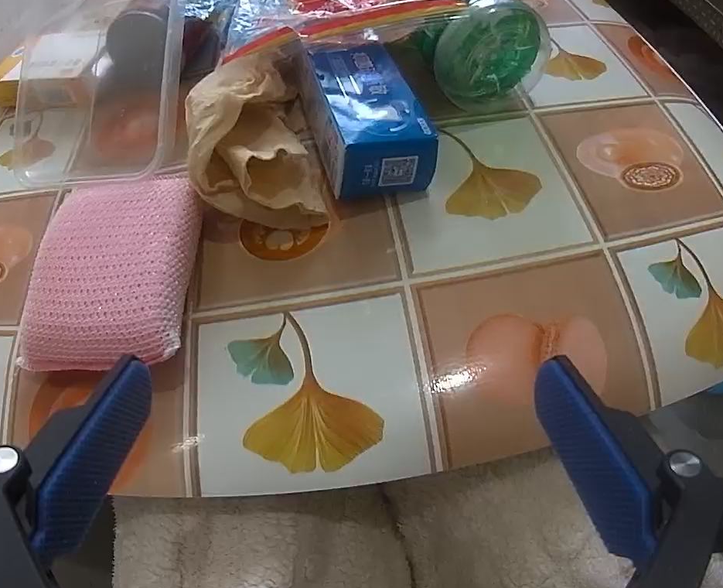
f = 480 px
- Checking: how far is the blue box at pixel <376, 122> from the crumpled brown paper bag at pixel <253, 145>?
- 6.2 cm
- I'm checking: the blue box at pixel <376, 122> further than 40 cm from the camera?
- No
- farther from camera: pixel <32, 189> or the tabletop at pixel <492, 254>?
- Pixel <32, 189>
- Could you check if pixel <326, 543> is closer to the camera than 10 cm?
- No
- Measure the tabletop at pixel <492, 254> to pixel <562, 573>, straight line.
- 16.4 cm
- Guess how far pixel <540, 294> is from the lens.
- 21.1 cm
